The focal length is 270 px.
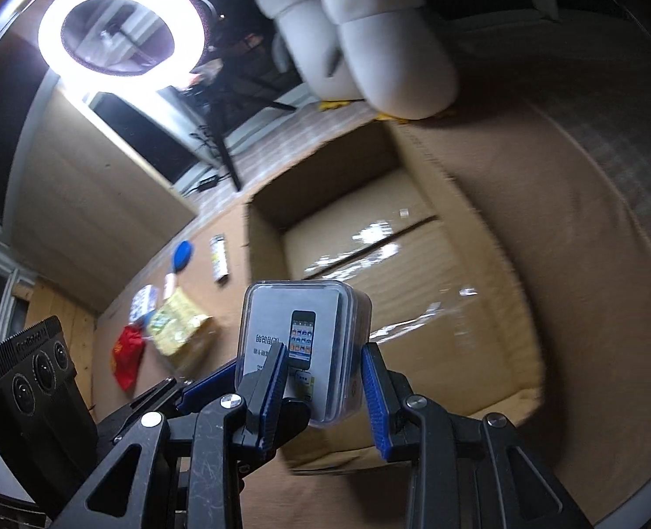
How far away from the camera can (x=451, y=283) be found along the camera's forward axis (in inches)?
7.79

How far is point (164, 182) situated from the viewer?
1.356ft

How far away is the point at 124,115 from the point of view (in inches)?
14.12

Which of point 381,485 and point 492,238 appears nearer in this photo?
point 492,238

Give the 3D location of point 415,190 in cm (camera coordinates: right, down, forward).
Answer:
(8.6, -7.2, 24.5)

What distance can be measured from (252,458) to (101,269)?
0.714m

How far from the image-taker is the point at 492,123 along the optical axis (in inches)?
9.24

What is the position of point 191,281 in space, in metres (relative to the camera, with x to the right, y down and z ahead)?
(-0.211, 0.024, 0.390)

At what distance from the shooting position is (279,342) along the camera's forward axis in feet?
0.419

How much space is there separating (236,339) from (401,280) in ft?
0.644

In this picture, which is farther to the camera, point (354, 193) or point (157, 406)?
point (354, 193)

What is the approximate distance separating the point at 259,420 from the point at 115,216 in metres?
0.564

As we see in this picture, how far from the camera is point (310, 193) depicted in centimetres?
28.2

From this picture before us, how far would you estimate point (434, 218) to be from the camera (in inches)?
8.90

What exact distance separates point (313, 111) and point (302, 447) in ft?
1.557

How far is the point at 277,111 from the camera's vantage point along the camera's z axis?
46.9 cm

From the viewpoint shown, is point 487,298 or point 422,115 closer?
point 487,298

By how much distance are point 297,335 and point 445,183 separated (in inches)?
5.64

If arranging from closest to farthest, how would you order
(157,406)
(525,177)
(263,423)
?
1. (263,423)
2. (157,406)
3. (525,177)

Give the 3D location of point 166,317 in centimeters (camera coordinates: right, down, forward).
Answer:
(-21.4, 6.9, 31.4)

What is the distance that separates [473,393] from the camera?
0.154 metres

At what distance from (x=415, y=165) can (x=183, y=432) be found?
0.803 feet

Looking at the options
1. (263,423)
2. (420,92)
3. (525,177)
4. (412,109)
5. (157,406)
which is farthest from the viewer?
(412,109)
